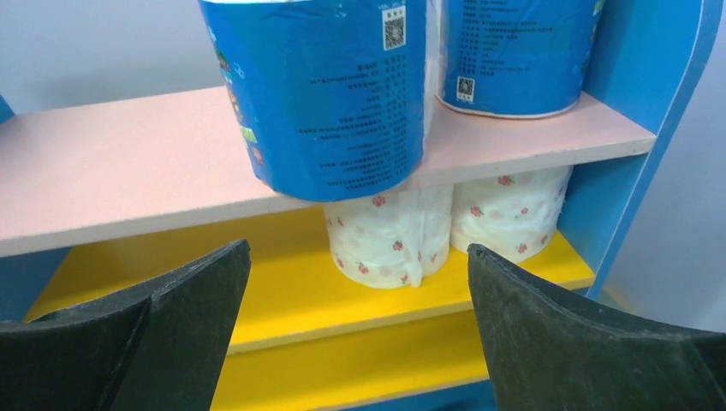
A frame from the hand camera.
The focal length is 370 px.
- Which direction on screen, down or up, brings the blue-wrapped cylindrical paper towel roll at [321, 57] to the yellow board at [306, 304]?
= down
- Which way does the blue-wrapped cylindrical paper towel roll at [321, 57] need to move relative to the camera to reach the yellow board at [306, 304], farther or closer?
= farther
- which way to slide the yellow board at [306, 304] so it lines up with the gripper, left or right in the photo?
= right
